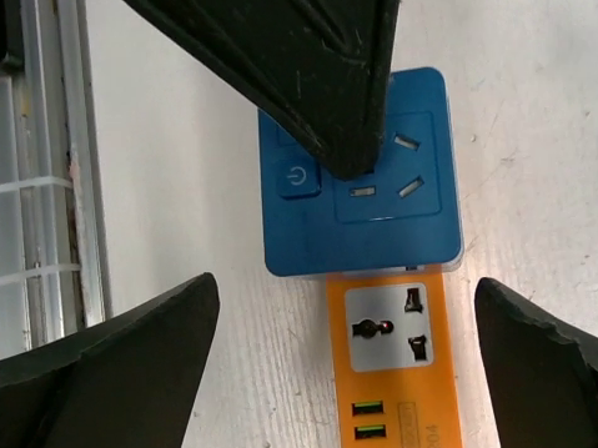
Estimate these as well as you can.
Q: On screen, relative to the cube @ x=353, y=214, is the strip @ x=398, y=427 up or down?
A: Down
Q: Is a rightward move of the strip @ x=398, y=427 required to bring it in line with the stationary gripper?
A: No
